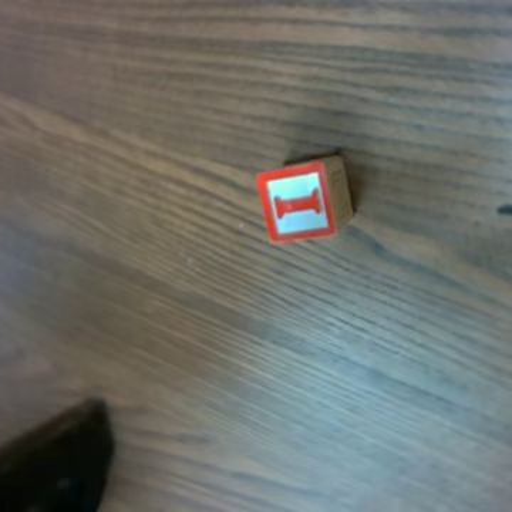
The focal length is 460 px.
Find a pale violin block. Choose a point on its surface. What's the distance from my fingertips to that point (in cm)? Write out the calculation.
Where the fingertips would meet: pixel (324, 423), depth: about 9.5 cm
Pale violin block: pixel (306, 199), depth: about 18.5 cm
Ahead = object depth - fingertip depth = 18.5 - 9.5 = 9.0 cm
Right of the fingertips: about -0.8 cm
Down from the fingertips: about -5.7 cm
Distance = sqrt(ahead^2 + right^2 + down^2) = sqrt(9.0^2 + (-0.8)^2 + (-5.7)^2) = 10.7 cm
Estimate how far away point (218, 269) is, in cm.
24.3
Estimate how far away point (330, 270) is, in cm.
22.4
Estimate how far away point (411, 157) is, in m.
0.198
